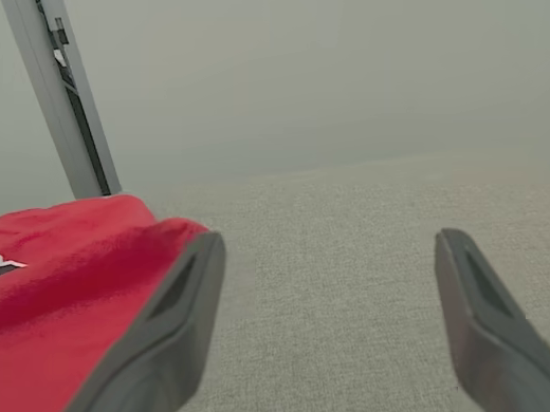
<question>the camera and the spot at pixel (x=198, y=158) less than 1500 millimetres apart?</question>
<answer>yes</answer>
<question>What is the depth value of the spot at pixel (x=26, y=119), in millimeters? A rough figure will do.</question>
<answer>about 767 millimetres</answer>
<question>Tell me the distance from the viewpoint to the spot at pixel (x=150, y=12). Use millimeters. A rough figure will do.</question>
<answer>about 706 millimetres</answer>
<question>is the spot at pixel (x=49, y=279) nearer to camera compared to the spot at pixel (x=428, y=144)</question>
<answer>yes</answer>
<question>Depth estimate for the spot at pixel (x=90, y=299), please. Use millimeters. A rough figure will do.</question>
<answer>about 325 millimetres</answer>
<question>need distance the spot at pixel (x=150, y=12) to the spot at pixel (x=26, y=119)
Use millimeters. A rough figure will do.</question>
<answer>about 236 millimetres</answer>
